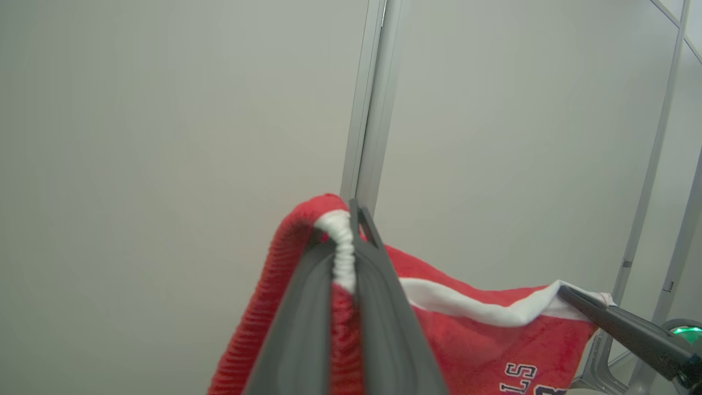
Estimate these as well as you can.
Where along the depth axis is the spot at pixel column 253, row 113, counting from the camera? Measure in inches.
about 13.4 in
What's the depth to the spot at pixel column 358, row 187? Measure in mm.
about 422 mm
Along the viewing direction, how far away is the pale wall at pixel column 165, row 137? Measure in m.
about 0.307 m
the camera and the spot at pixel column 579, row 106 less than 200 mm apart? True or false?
false
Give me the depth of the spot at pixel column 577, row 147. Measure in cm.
about 61.3 cm
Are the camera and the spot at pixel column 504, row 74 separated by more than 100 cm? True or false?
false
